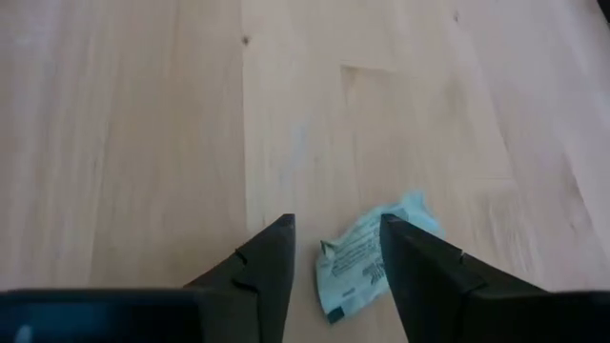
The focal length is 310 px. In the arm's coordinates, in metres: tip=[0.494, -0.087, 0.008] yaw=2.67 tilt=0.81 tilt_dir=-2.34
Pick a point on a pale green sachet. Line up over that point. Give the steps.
Pale green sachet: pixel (367, 262)
Where the gripper would land: (324, 233)
Offset right in the picture: about 0.018 m
Offset up in the picture: about -0.011 m
Picture right, in the arm's axes = (cos(yaw), sin(yaw)) = (cos(2.67), sin(2.67)) = (-0.891, 0.454)
Picture up, in the arm's axes = (-sin(yaw), cos(yaw)) = (-0.454, -0.891)
Move = offset right * picture right + offset up * picture up = 0.018 * (-0.891, 0.454) + (-0.011) * (-0.454, -0.891) = (-0.011, 0.018) m
New position = tip + move = (0.494, -0.087) + (-0.011, 0.018) = (0.483, -0.069) m
Length of the move = sqrt((-0.011)^2 + 0.018^2) = 0.021 m
Lined up before the move (within 0.02 m)? 0.021 >= 0.02, so no
